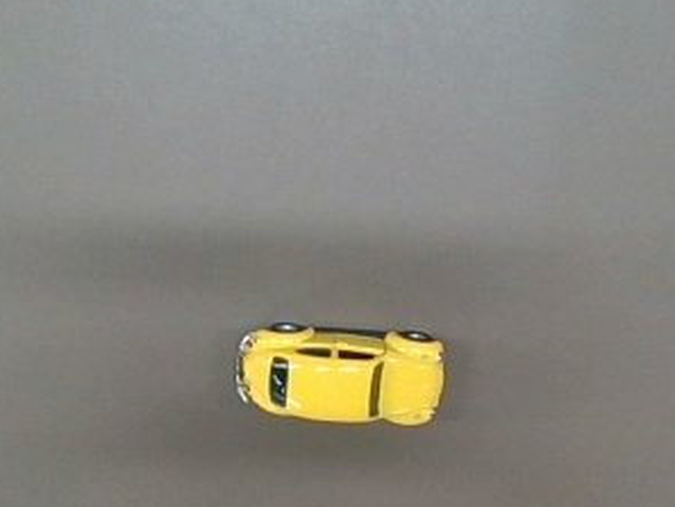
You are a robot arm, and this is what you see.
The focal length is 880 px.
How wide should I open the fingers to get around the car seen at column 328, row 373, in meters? 0.049 m
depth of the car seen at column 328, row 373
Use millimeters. 445 mm
